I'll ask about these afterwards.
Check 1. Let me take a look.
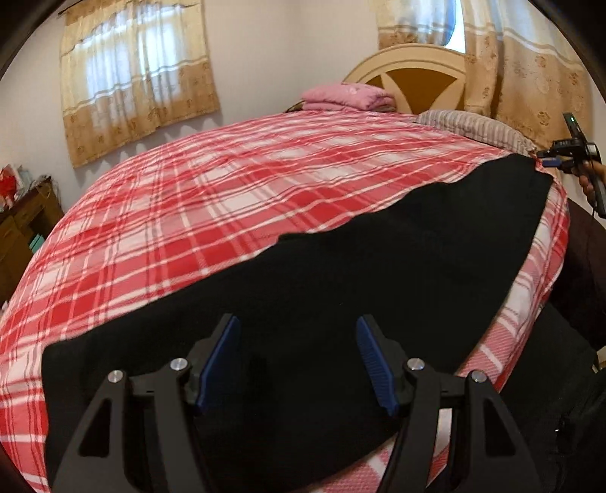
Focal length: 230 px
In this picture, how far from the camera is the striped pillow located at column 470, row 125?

about 65.0cm

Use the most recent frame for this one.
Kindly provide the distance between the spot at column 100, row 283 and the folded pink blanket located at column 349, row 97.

about 141.6cm

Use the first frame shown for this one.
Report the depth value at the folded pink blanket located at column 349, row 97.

about 108.2cm

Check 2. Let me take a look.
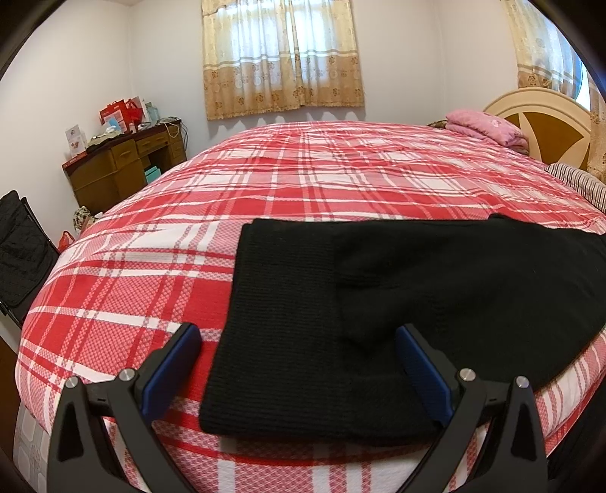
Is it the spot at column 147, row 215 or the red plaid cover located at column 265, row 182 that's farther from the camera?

the red plaid cover located at column 265, row 182

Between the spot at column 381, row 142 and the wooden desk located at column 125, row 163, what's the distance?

about 150.9cm

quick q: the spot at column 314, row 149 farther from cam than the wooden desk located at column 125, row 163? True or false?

false

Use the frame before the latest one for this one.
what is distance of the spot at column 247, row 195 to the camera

about 30.9cm

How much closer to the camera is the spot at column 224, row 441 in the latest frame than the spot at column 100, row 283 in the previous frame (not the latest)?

11.9cm

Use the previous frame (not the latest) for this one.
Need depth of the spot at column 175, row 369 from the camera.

about 6.8cm

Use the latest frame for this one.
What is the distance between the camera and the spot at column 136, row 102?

about 138.6cm

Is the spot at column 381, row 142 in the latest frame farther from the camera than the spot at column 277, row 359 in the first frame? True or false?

true

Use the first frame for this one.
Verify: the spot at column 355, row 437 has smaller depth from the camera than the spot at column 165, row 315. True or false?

true

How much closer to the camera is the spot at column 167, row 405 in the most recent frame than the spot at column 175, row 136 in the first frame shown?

159.9cm

